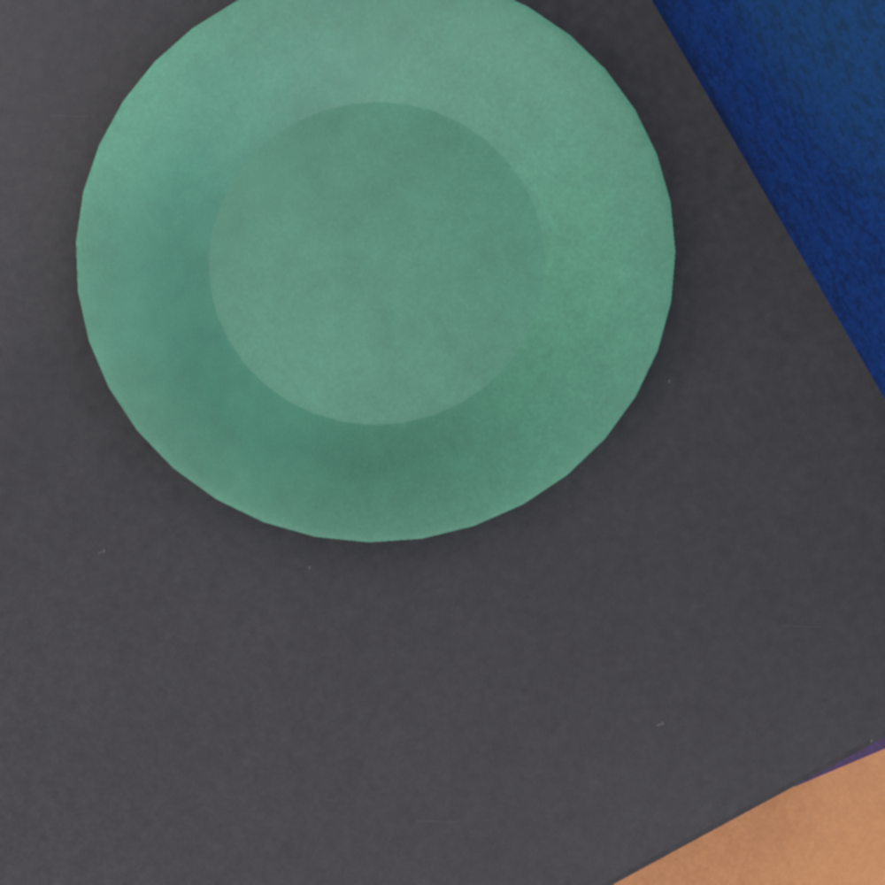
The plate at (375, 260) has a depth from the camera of 0.873m.
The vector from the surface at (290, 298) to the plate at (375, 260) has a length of 0.036m.
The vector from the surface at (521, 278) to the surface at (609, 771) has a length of 0.191m.
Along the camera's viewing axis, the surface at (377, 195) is 0.879m out.
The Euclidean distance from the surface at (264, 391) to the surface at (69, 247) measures 0.097m.
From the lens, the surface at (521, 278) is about 0.872m away.
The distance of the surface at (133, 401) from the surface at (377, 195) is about 0.126m.
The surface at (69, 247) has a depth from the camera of 0.878m.
